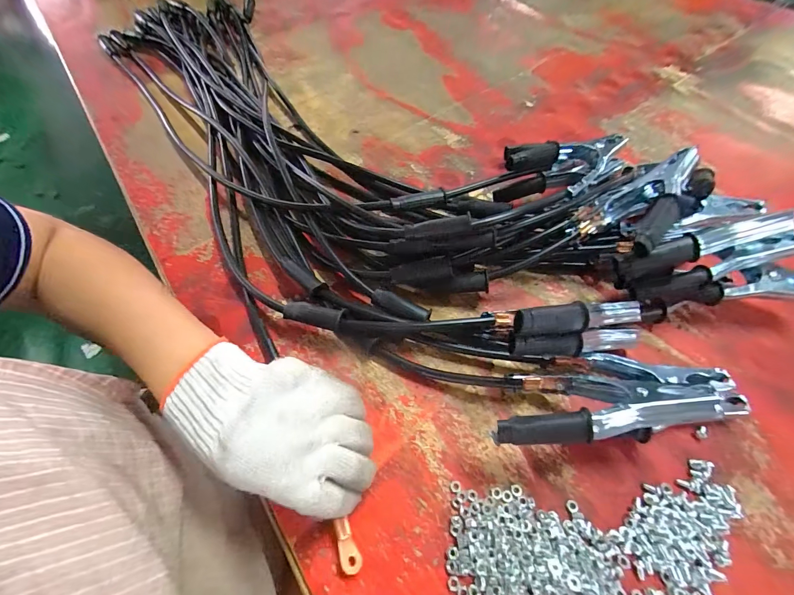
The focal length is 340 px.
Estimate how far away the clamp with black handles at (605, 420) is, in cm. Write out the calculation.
Opposite edges: (499, 443), (739, 393)
Real span ~ 18.8 cm
Span in the image = sqrt((739 - 499)**2 + (443 - 393)**2) = 245 px
Distance from the camera = focal length * real span / span in the image = 340 * 18.8 / 245 = 26.1 cm
